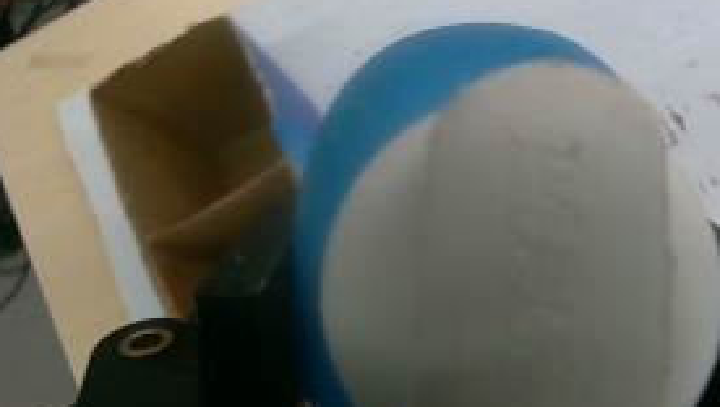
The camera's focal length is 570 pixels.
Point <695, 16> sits 0.426 m from the camera.
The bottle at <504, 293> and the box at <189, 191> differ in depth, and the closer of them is the bottle.
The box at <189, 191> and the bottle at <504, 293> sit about 0.381 m from each other.
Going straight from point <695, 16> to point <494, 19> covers 0.159 m.
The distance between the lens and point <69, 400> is 1.274 m.
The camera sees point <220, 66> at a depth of 0.383 m.
